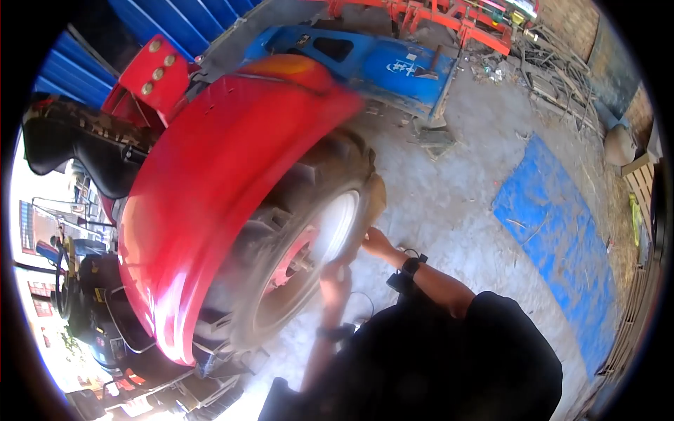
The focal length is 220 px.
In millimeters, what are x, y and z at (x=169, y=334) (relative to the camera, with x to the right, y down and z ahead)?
(-355, 257, 289)

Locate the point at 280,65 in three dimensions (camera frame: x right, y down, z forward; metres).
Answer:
(-0.129, -0.320, 0.381)

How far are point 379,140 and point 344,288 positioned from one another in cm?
143.0

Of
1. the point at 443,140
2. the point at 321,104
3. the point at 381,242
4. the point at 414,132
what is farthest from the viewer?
the point at 414,132

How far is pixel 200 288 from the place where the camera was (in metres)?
0.292

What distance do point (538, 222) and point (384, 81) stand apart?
1.718 meters

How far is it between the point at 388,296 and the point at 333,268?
1124 millimetres

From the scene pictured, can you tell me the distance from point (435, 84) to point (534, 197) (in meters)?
1.333

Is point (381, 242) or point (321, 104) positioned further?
point (381, 242)

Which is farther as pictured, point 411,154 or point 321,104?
point 411,154

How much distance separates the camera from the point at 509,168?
1404mm

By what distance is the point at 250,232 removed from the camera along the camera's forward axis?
0.410m

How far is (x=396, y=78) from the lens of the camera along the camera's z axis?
112.0cm

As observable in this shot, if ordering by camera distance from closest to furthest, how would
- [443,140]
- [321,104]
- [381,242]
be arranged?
[321,104] < [381,242] < [443,140]

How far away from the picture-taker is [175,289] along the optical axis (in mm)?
269

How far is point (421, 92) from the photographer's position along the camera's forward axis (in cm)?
107.8

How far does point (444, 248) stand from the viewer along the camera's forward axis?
1.381 metres

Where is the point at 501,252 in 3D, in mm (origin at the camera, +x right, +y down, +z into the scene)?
(1258, 321, 1317)

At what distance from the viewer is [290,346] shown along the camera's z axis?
145.7cm

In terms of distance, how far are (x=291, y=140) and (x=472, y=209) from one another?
59.02 inches

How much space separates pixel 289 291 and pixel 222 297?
2.447 ft

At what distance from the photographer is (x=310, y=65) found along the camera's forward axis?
16.49 inches
